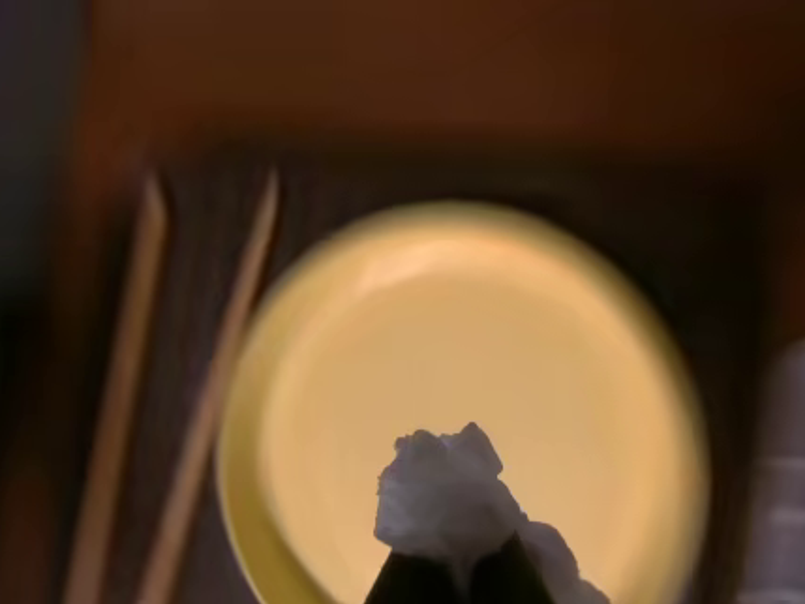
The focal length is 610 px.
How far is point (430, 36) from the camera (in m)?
0.267
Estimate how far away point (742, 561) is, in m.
0.210
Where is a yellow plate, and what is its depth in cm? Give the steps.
Location: (449, 319)
Edges: (223, 436), (699, 420)
Size in the image = √((699 - 223)² + (436 - 420)²) = 476 px
True size ≈ 19.4 cm
Depth = focal length · true size / size in the image = 610 · 19.4 / 476 = 24.9 cm
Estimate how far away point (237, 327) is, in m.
0.285
